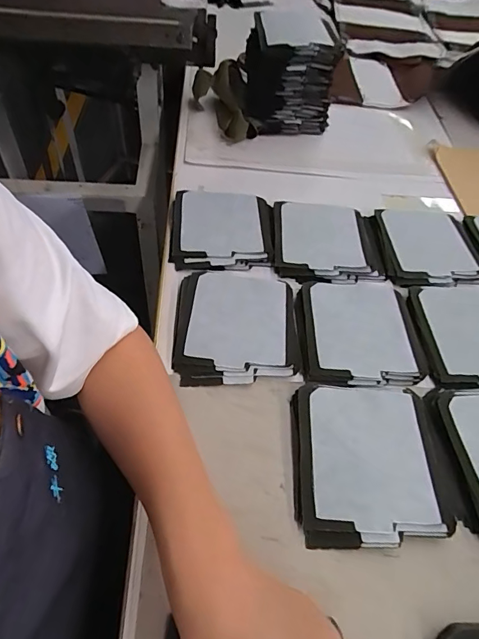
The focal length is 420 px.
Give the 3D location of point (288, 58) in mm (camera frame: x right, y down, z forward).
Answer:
(75, -401, 660)

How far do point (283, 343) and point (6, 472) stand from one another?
0.995ft

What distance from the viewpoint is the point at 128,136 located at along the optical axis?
59.58 inches

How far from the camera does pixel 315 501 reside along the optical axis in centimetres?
36.0

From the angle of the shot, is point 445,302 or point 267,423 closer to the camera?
point 267,423

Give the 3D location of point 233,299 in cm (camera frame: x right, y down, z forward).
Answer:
(-0.7, -2.3, 50.2)

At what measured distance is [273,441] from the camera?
399 millimetres

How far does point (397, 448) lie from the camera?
393 mm

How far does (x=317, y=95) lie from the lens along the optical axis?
2.344 feet

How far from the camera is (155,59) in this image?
697mm

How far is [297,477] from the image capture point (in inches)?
14.85

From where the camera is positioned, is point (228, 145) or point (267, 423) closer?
point (267, 423)

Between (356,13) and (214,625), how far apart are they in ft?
4.66

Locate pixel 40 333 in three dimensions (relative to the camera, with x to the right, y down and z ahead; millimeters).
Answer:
(-124, 9, 260)

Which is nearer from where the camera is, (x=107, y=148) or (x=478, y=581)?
(x=478, y=581)

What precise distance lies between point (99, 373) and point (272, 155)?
1.715ft

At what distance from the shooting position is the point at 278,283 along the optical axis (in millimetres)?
525

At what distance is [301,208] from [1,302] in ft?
1.52

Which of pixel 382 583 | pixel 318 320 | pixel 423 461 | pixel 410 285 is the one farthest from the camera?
pixel 410 285

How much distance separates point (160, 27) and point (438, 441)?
0.72m

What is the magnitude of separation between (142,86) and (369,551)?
2.805 feet

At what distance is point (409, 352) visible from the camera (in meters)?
0.47

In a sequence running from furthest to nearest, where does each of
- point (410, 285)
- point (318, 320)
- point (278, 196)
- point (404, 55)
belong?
point (404, 55) > point (278, 196) > point (410, 285) > point (318, 320)
